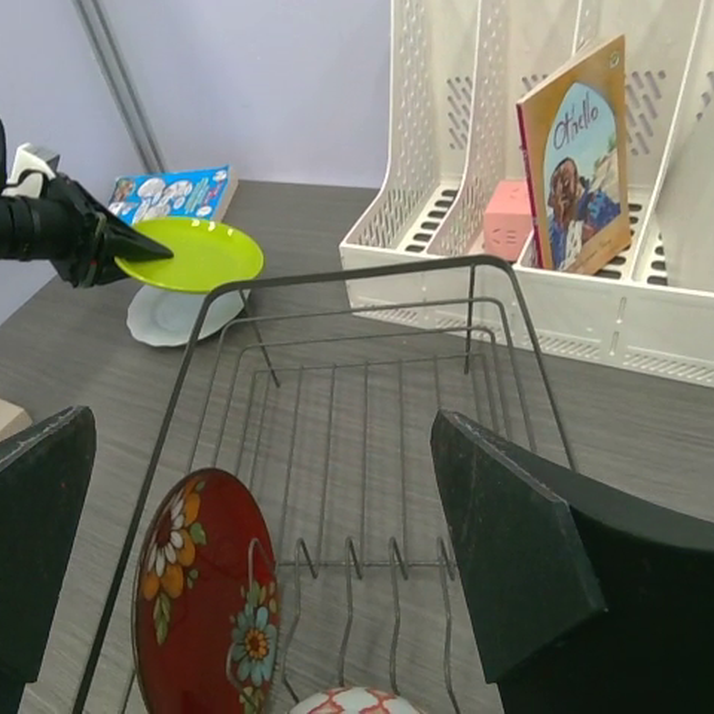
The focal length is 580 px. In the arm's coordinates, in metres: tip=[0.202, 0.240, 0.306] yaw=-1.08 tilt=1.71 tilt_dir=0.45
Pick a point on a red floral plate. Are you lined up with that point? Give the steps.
Red floral plate: at (207, 595)
Spot straight below the gripper: (372, 683)
Gap right in the picture ≈ -0.089 m
Gap up in the picture ≈ 0.058 m
Picture right, in the arm's axes = (cos(yaw), sin(yaw)) = (cos(-1.08), sin(-1.08)) = (0.471, -0.882)
Picture up, in the arm's axes = (-sin(yaw), cos(yaw)) = (0.882, 0.471)
Move = gap right * picture right + gap up * picture up = -0.089 * (0.471, -0.882) + 0.058 * (0.882, 0.471) = (0.009, 0.106) m
New position = tip + move = (0.202, 0.240) + (0.009, 0.106) = (0.211, 0.346) m
Distance to move = sqrt(0.009^2 + 0.106^2) = 0.106 m
Lined up (within 0.02 m)? 0.106 >= 0.02, so no
